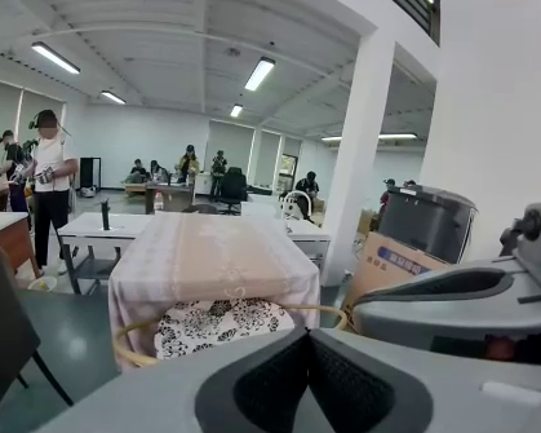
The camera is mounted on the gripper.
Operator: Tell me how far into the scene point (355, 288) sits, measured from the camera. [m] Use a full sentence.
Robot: In camera coordinates, point (355, 288) has a depth of 1.2 m.
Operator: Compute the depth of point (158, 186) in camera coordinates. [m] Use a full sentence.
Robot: From where the picture was taken, point (158, 186) is about 3.2 m away.
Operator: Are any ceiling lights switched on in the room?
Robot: Yes, several long ceiling lights are on.
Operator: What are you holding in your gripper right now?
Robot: I don't appear to be holding anything in my gripper.
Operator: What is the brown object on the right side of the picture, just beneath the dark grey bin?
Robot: It is a cardboard box with blue printing on it.
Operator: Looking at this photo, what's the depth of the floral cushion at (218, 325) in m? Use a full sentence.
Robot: The floral cushion at (218, 325) is at a depth of 0.6 m.
